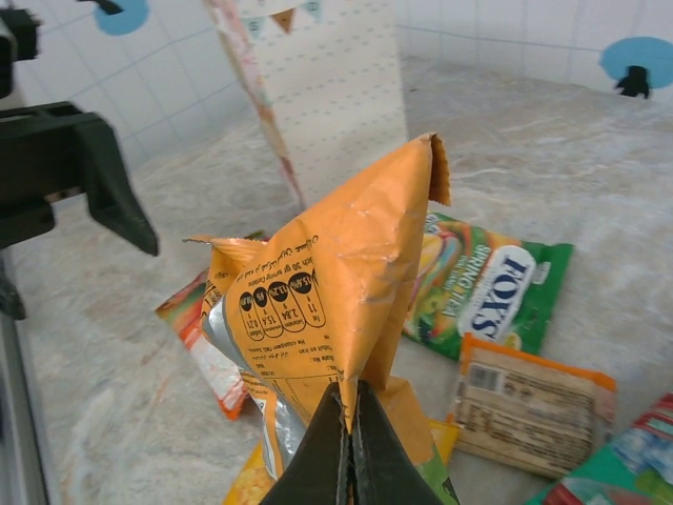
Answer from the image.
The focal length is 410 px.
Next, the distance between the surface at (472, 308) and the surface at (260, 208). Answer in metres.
It comes to 0.296 metres.
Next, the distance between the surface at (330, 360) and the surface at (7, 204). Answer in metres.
It comes to 0.219 metres.
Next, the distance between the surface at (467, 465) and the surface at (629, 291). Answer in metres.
It comes to 0.188 metres.
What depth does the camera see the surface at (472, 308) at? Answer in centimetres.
It's roughly 32.2 centimetres from the lens.
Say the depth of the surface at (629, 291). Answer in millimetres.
I'd estimate 318 millimetres.
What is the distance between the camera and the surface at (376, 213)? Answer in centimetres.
7.6 centimetres from the camera.
